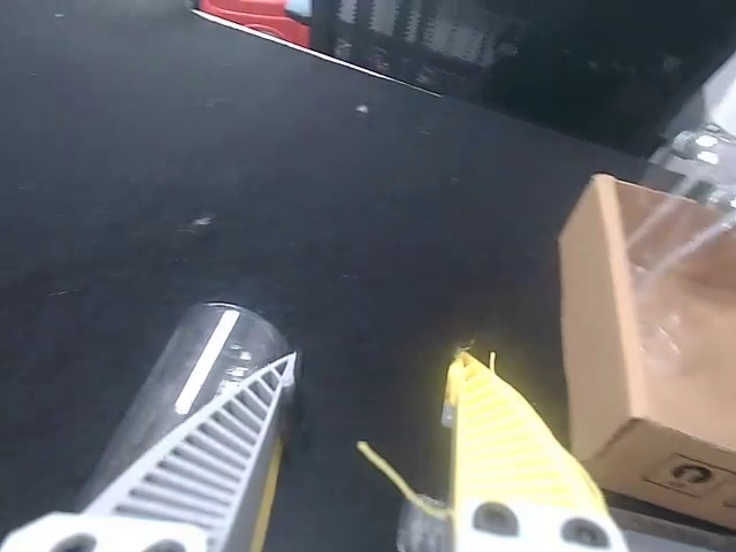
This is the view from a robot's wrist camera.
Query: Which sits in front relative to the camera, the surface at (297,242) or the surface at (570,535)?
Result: It's the surface at (570,535).
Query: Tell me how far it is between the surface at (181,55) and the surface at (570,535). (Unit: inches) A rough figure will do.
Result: Around 15 inches, point to point.
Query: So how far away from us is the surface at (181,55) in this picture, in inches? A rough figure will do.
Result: It's roughly 14 inches from the lens.
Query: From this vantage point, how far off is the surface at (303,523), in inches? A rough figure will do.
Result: Looks like 7 inches.
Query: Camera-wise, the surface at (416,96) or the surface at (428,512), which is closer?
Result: The closer one is the surface at (428,512).
